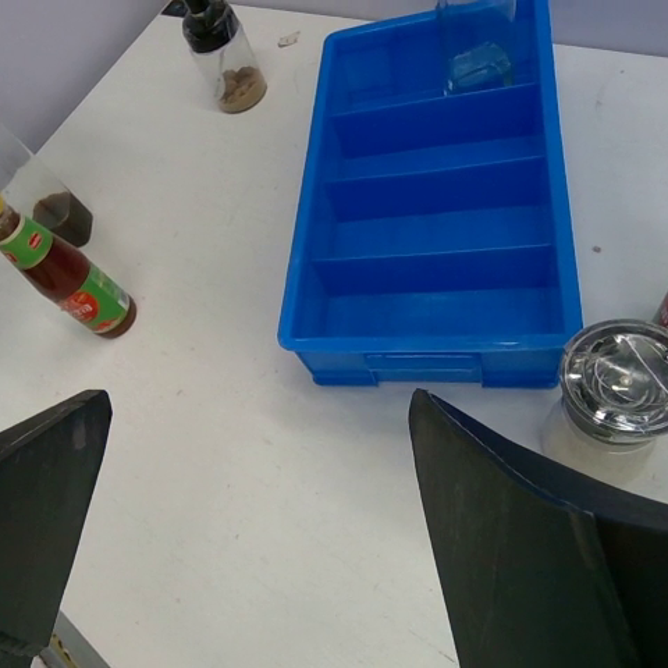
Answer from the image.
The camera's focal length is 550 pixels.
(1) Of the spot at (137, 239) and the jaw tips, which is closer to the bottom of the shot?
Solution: The jaw tips are nearer the bottom of the shot than the spot at (137, 239).
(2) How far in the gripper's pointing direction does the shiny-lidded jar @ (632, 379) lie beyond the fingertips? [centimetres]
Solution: Approximately 7 cm.
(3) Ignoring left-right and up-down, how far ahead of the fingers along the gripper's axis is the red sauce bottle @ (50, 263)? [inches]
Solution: 10 in more.
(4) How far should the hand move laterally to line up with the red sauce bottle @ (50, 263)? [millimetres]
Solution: It's 194 mm left.
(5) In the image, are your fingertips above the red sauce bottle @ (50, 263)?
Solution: No.
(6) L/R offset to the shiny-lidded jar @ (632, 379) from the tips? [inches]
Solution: About 7 in right.
